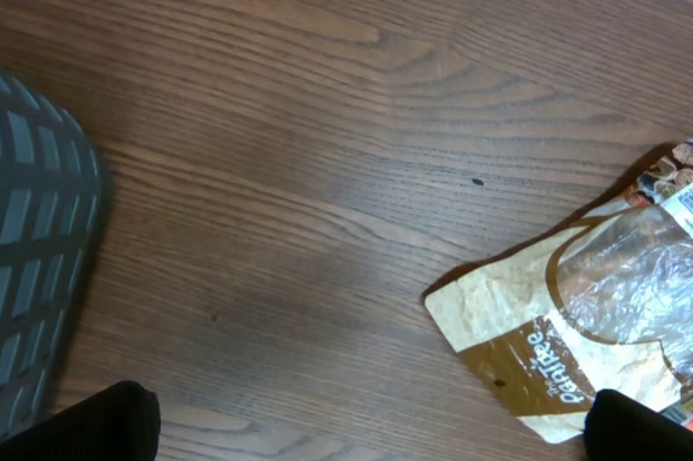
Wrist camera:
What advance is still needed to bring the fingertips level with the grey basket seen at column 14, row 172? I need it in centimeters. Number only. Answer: 10.4
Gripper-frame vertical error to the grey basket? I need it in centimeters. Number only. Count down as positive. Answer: -2.1
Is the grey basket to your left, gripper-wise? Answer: yes
